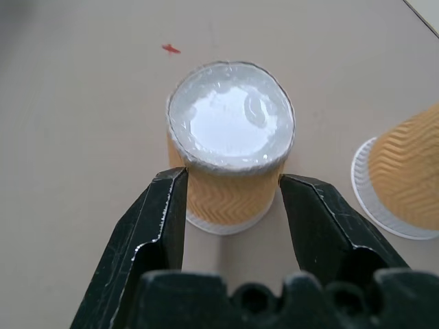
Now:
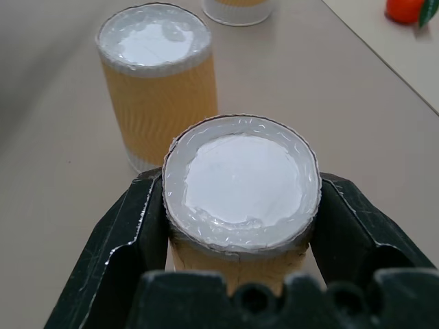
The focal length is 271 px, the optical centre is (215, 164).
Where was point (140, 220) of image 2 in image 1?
on the gripper
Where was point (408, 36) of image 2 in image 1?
out of view
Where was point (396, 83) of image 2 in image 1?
out of view
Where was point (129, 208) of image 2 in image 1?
on the gripper
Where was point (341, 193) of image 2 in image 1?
on the gripper
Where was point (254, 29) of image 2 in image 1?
out of view
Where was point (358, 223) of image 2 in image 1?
on the gripper
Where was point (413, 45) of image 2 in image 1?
out of view
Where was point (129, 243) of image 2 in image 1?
on the gripper
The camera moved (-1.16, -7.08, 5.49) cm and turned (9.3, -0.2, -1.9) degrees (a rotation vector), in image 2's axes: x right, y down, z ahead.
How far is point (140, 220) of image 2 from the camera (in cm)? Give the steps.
In image 1: it moves with the camera, so can't triangulate
Depth by eye ≈ 6.5 cm
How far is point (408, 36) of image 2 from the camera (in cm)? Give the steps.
In image 1: out of view, so can't triangulate
Depth by eye ≈ 30.6 cm
